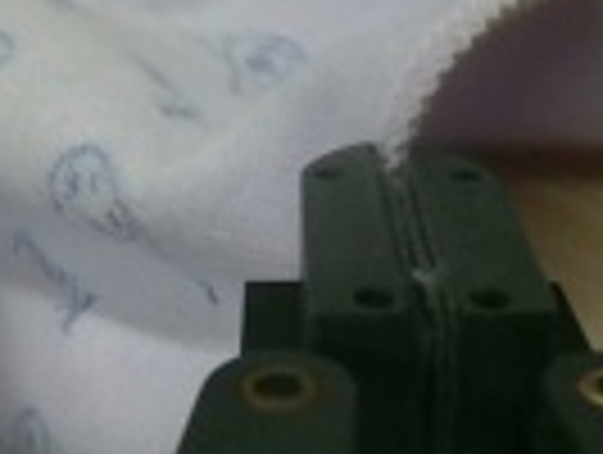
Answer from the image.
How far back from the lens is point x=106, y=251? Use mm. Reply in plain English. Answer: The distance from the camera to point x=106, y=251 is 167 millimeters.
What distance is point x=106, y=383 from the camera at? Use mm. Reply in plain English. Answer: In camera coordinates, point x=106, y=383 has a depth of 165 millimeters.
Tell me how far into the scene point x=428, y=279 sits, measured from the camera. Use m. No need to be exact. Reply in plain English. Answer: From where the picture was taken, point x=428, y=279 is about 0.09 meters away.
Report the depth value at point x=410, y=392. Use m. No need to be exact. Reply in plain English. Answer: The distance from the camera to point x=410, y=392 is 0.08 meters.
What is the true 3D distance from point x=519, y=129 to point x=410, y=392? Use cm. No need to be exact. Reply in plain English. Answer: The distance from point x=519, y=129 to point x=410, y=392 is 11 centimeters.
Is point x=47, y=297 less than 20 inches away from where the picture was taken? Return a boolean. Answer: True
